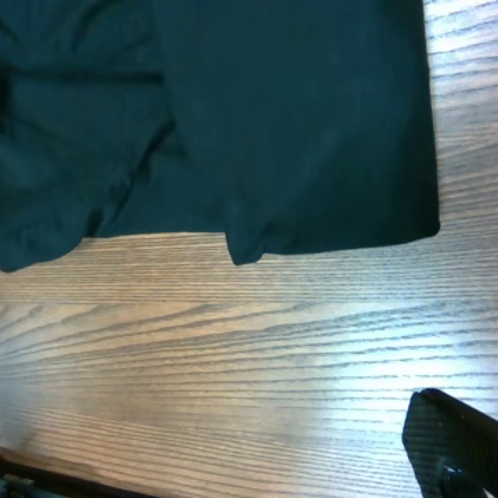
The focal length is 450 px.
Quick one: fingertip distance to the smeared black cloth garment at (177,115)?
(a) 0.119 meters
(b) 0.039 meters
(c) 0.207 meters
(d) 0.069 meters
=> (c)
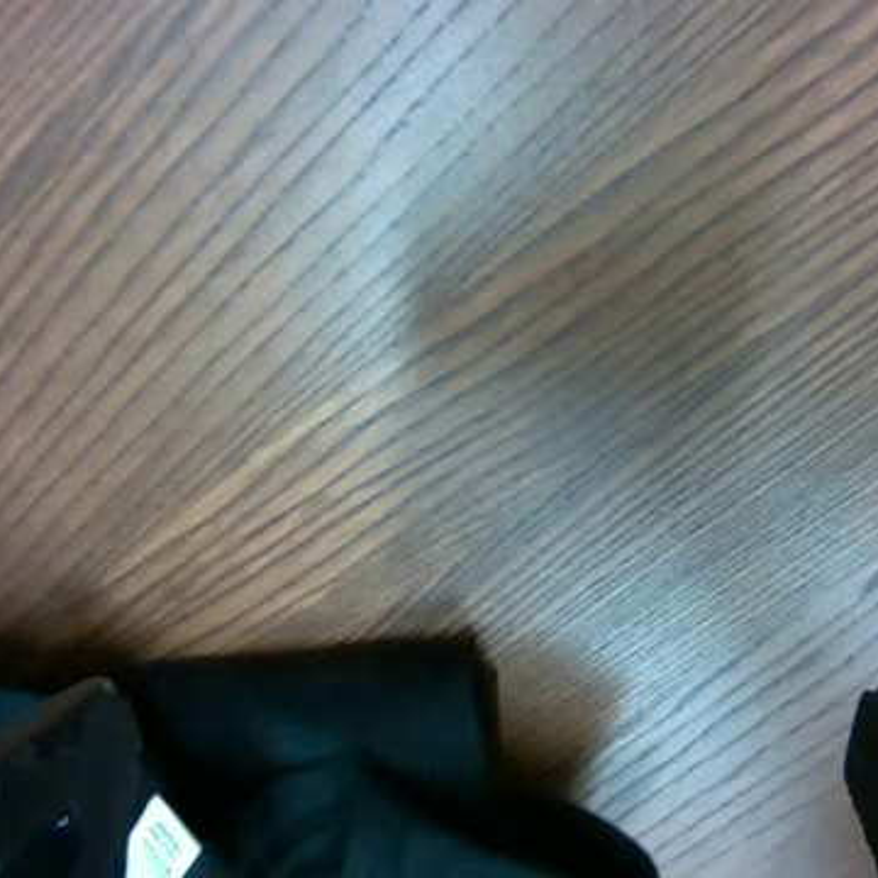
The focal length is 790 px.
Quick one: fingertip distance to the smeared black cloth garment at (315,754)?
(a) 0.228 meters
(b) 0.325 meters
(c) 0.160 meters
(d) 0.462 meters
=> (a)
